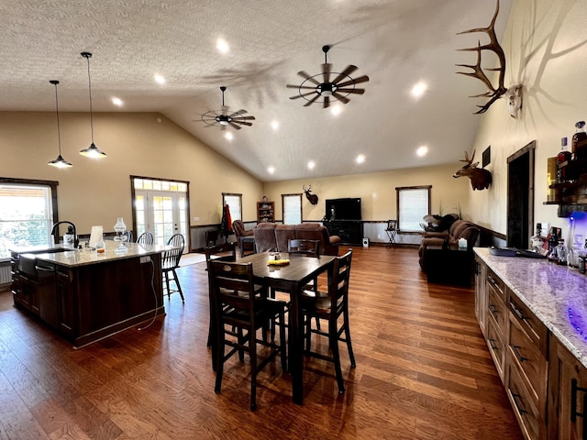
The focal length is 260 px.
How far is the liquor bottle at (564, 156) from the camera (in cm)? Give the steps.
Edges: (567, 137), (559, 181)
Real size ≈ 32.2 cm
Size in pixels = √((567 - 559)² + (181 - 137)²) = 45 px
Distance = focal length · real size / size in pixels = 260 · 32.2 / 45 = 186.0 cm
